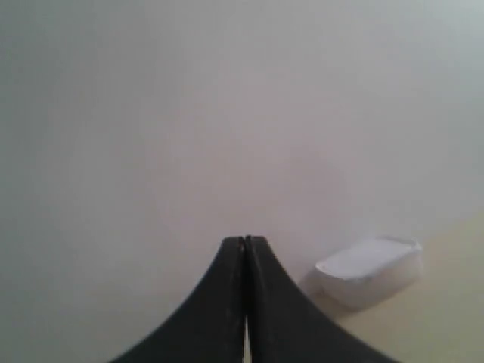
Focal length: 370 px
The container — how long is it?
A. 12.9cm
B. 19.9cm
B
